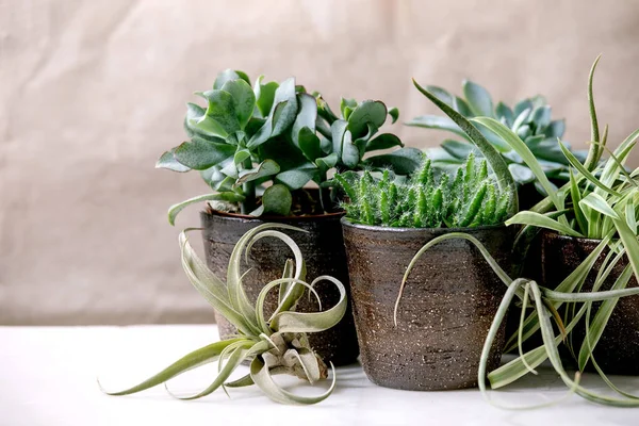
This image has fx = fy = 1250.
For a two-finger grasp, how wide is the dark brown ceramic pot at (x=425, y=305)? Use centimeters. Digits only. 12.0
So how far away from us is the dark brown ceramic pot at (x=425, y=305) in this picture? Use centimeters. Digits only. 90.7
